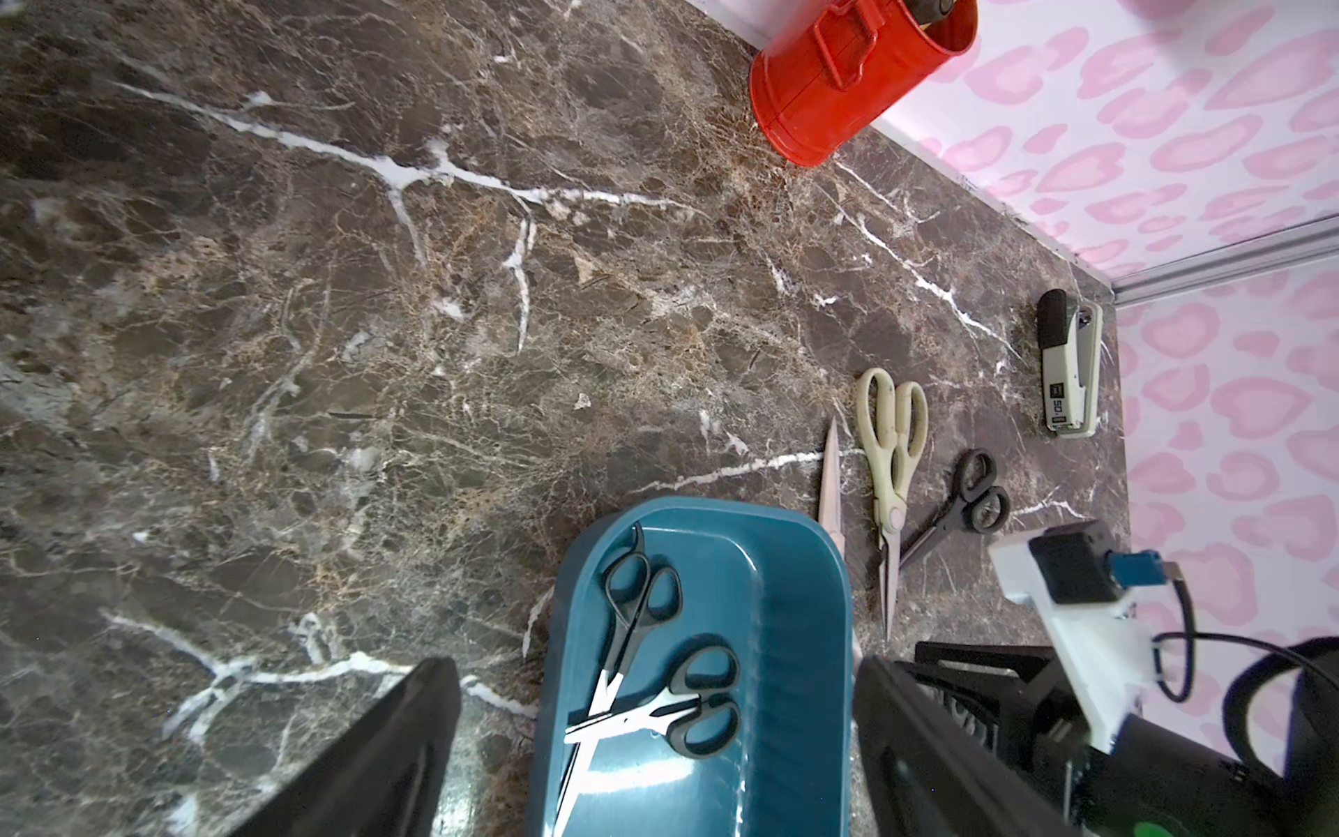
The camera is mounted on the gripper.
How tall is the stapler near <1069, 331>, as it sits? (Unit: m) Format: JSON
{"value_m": 0.036}

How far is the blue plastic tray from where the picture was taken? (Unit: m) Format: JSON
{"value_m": 0.303}

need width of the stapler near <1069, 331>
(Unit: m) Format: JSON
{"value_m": 0.060}

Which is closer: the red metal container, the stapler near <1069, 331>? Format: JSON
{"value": "red metal container"}

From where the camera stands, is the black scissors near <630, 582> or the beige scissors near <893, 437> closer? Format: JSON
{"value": "black scissors"}

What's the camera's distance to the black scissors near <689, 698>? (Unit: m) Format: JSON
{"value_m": 0.273}

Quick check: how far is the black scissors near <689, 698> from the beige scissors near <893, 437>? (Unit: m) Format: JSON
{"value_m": 0.243}

